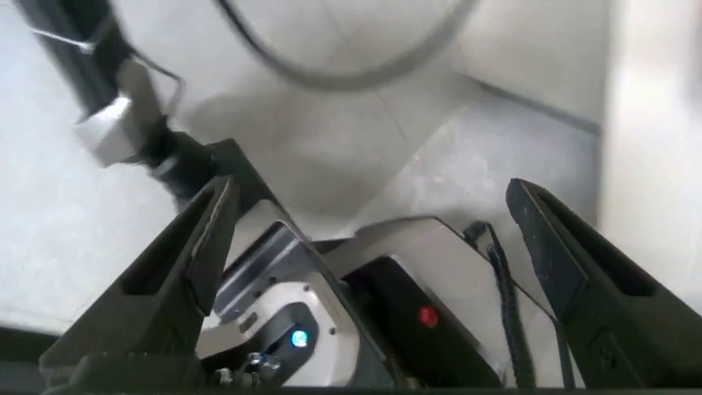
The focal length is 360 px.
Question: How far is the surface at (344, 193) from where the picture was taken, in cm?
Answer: 99.4cm or so.

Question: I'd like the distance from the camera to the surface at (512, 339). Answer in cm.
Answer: I'd say 46.7cm.

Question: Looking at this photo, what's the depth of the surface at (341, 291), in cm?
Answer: Roughly 39.4cm from the viewpoint.

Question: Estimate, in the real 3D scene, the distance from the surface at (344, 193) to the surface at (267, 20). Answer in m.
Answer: Estimated: 0.479m.

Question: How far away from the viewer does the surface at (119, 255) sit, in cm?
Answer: Estimated at 69.8cm.

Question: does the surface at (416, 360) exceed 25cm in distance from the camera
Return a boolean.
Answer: True

